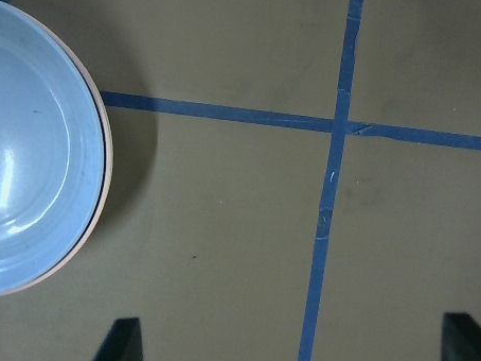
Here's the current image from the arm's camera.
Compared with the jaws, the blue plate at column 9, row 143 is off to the left.
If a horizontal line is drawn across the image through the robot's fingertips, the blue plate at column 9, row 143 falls above it.
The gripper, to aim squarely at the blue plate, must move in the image up.
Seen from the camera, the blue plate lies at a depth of 34 cm.
